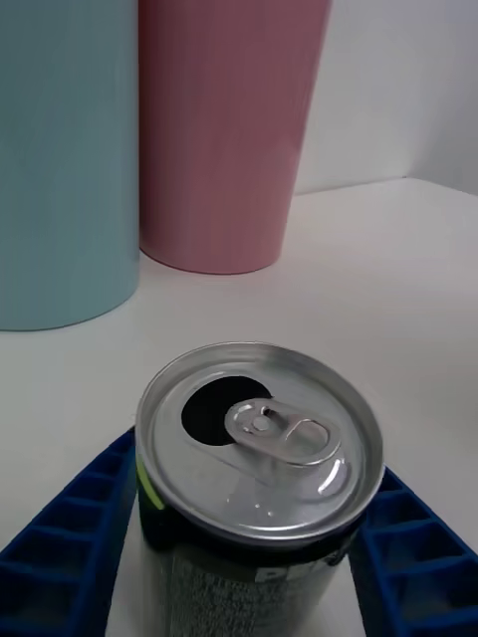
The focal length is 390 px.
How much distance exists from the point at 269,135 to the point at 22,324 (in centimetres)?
22.5

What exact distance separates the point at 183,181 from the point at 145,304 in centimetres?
10.2

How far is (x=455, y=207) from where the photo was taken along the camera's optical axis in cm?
63.6

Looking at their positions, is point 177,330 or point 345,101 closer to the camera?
point 177,330

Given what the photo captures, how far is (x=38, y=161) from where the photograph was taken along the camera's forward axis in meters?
0.209

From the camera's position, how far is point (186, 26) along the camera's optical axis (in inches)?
9.88

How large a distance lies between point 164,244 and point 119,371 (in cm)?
14.8

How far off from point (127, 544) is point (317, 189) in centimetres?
57.5

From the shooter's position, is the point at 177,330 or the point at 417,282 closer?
the point at 177,330

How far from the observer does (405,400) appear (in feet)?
0.795

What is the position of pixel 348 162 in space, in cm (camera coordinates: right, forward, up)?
(17.9, 63.2, 25.6)

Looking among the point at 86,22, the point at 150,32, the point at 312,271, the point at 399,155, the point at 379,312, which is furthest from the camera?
the point at 399,155

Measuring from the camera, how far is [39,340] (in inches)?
10.15

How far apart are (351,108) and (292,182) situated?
0.312m

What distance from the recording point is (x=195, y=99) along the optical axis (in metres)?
0.275

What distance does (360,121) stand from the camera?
0.601 m

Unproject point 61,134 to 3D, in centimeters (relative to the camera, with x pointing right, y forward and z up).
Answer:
(-9.5, 20.8, 10.0)

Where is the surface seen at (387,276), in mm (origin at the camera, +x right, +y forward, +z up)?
(151, 393, 45)

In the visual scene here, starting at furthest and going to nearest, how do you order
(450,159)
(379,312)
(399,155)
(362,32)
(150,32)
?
1. (450,159)
2. (399,155)
3. (362,32)
4. (379,312)
5. (150,32)

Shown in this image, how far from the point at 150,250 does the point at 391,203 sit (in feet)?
1.395

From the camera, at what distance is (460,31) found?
0.642 m

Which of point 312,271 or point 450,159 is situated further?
point 450,159

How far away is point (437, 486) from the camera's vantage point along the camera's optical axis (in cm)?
19.3
